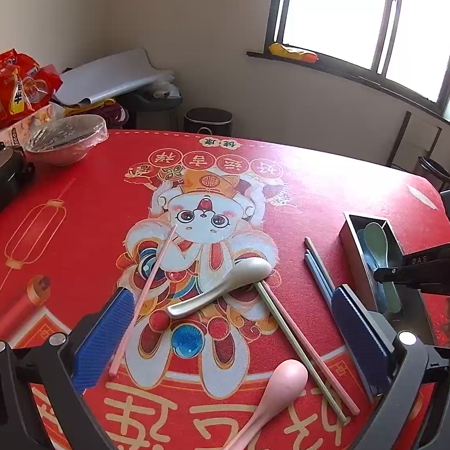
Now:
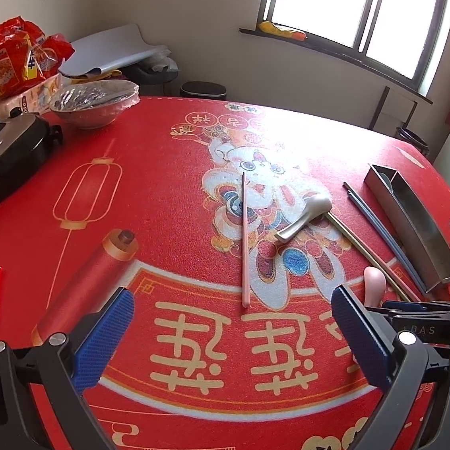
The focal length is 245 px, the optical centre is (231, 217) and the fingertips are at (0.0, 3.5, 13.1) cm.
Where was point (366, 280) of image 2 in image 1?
[273, 378]
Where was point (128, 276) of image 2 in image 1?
[34, 319]
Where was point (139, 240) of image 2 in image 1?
[52, 289]
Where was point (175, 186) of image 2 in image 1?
[101, 237]
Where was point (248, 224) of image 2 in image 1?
[149, 289]
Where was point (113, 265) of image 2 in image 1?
[28, 307]
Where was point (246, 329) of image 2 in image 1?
[107, 396]
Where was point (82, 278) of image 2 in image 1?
[7, 311]
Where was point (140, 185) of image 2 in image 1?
[73, 233]
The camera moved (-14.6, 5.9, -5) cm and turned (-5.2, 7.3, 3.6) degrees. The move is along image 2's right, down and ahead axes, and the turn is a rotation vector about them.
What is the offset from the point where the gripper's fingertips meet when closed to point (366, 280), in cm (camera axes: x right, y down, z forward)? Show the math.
Same point in image 1: (273, 378)
Lens distortion: too large to triangulate
Depth by eye ~ 26.2 cm
Right of the camera ~ 16.7 cm
Down from the camera ~ 7.7 cm
Offset = (right, down, depth) - fingertips = (16.7, 7.7, 26.2) - (0.0, 3.5, 13.1) = (16.7, 4.2, 13.1) cm
Between the fingers? no
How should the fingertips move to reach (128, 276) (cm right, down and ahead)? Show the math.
Same point in image 1: (34, 319)
Lens distortion: too large to triangulate
Depth by eye ~ 23.4 cm
Right of the camera ~ -10.7 cm
Down from the camera ~ 6.1 cm
Offset = (right, down, depth) - fingertips = (-10.7, 6.1, 23.4) - (0.0, 3.5, 13.1) = (-10.7, 2.6, 10.3) cm
Between the fingers? no
